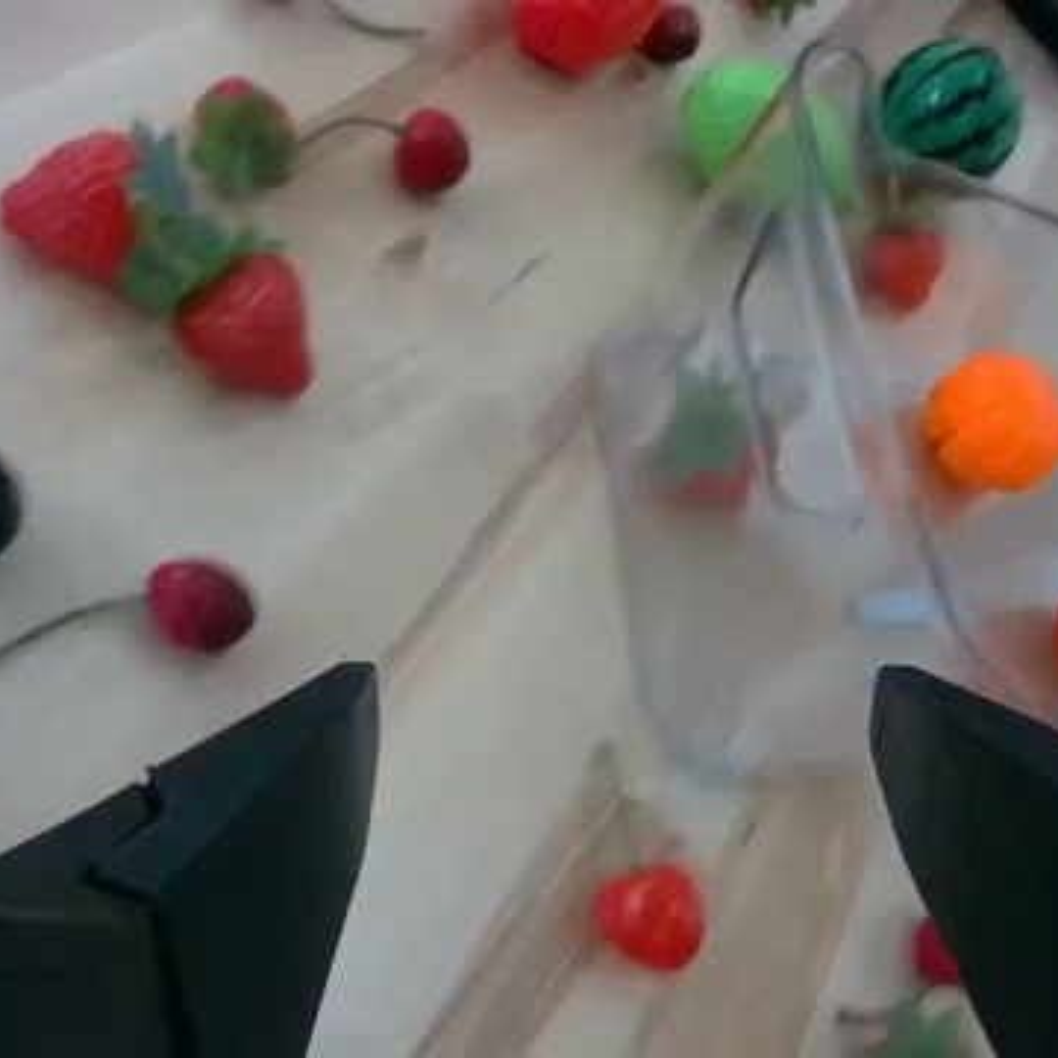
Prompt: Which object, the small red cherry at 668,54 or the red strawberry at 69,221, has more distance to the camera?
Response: small red cherry

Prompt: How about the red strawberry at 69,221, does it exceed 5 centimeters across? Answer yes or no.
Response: no

